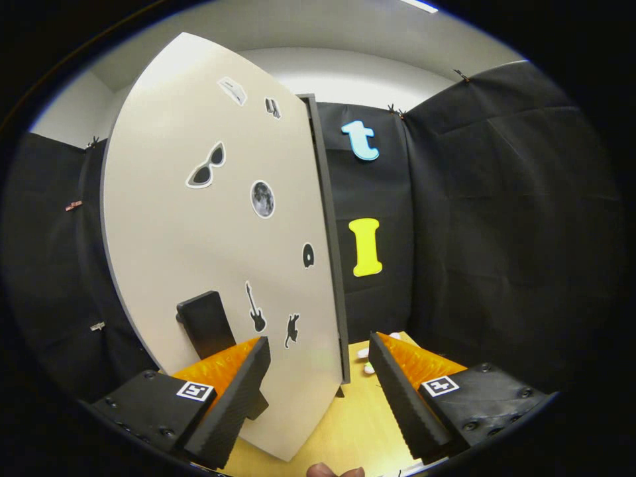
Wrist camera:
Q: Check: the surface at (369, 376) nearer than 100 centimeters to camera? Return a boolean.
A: True
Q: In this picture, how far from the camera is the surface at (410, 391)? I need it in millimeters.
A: I'd say 64 millimeters.
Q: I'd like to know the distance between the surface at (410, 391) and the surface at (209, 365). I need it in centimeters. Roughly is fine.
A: About 10 centimeters, straight-line.
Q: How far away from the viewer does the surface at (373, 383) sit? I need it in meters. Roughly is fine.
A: Depth: 0.53 meters.
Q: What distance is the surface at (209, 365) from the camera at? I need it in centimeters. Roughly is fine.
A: Depth: 9 centimeters.
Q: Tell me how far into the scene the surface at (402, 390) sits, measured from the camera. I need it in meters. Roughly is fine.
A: It's roughly 0.07 meters from the lens.
